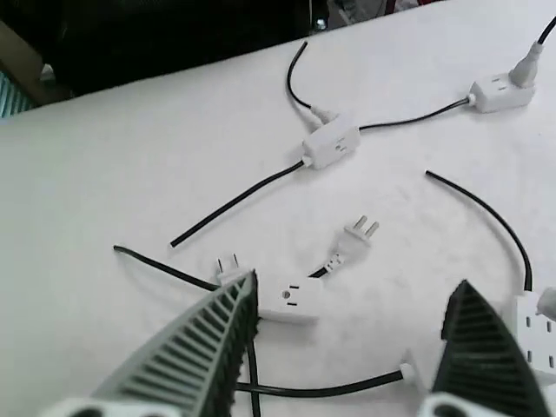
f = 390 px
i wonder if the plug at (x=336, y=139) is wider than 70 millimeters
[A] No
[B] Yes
A
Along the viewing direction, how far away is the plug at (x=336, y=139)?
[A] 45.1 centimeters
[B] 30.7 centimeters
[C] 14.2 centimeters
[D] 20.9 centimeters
B
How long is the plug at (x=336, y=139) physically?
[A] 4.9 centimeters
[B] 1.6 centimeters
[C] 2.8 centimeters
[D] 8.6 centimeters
A
